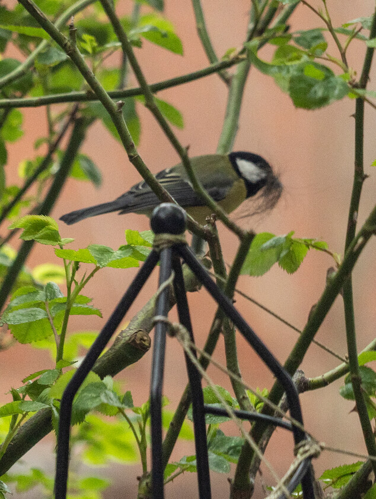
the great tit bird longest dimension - 5.1 in
